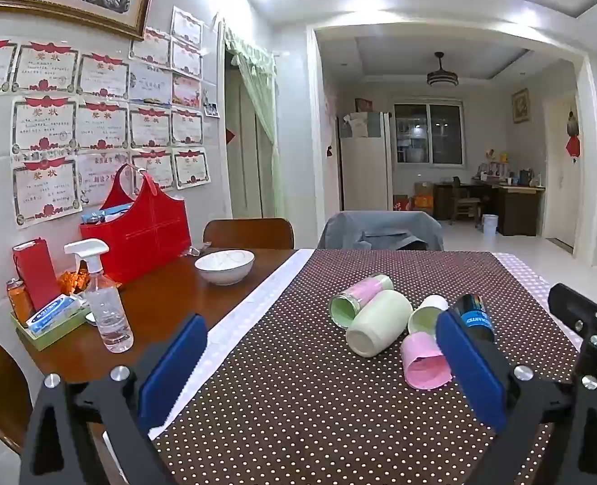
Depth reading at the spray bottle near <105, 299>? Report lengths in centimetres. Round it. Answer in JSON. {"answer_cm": 45}
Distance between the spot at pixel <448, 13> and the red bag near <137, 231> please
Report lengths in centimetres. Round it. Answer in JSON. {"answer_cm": 333}
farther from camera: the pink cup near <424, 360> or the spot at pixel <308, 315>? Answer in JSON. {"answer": "spot at pixel <308, 315>"}
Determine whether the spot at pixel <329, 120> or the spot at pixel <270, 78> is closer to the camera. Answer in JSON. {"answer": "spot at pixel <270, 78>"}
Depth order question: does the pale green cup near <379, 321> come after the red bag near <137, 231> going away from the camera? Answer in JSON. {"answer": false}
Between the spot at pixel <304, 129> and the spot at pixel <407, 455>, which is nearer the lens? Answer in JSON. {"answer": "spot at pixel <407, 455>"}
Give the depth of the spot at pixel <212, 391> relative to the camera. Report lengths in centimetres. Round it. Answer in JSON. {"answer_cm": 38}
